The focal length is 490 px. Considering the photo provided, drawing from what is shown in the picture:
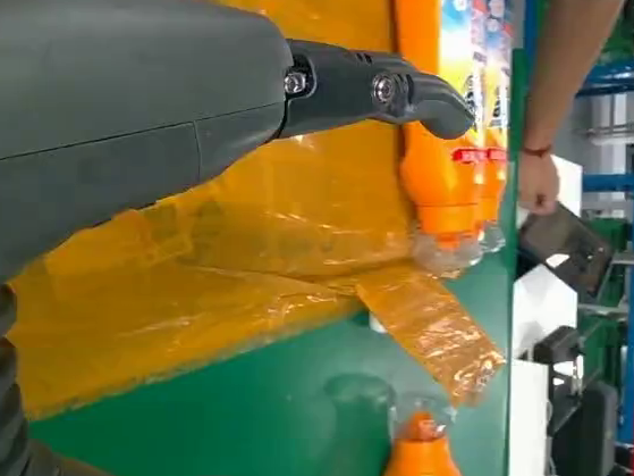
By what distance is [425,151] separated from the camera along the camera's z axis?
38.7 cm

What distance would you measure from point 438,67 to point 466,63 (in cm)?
3.1

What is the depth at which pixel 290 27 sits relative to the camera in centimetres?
32.3

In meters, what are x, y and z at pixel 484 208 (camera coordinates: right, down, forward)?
(0.151, -0.026, 0.429)

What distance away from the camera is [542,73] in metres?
0.617

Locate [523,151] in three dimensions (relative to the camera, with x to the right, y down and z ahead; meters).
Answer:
(0.300, -0.125, 0.690)

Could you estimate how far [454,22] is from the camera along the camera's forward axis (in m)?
0.374

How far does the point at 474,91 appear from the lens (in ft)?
1.300

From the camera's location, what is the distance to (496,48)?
1.372 ft

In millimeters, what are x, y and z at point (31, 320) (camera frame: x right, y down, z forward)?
(-121, 35, 212)

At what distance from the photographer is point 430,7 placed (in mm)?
367

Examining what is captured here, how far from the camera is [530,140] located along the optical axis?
2.206 ft

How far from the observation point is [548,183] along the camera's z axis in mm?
710
